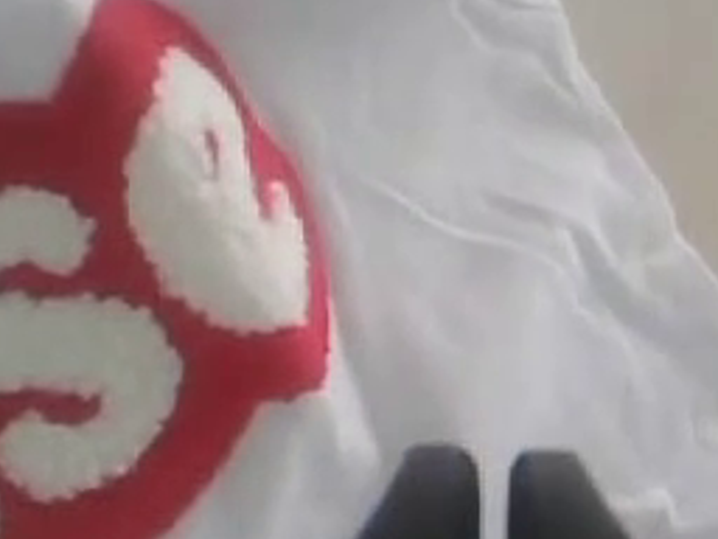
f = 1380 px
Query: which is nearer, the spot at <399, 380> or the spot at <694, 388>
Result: The spot at <399, 380>, it seems.
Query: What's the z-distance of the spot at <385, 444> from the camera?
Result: The depth is 24.5cm.
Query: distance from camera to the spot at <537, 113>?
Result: 28.6cm or so.
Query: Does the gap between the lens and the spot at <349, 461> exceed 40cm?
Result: No.
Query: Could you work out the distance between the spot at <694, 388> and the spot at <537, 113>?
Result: I'd say 7.1cm.
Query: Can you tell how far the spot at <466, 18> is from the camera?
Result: 27.7cm or so.
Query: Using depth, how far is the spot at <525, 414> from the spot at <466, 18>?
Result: Around 8.0cm, point to point.
